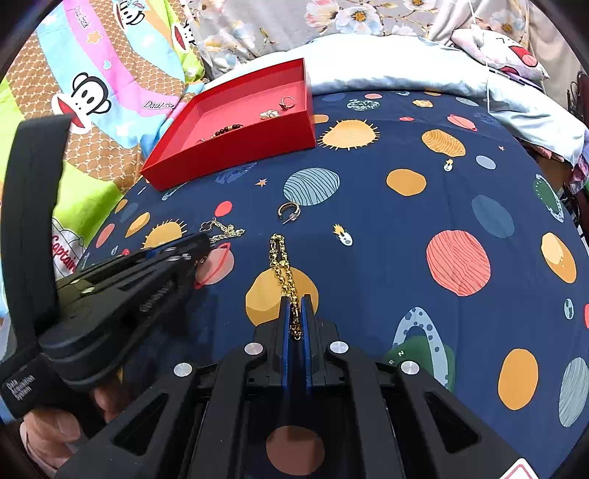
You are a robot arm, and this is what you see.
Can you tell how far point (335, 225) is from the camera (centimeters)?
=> 16
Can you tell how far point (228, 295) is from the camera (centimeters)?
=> 15
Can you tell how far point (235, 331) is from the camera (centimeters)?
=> 13
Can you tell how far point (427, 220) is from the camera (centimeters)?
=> 14
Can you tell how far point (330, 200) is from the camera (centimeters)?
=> 18
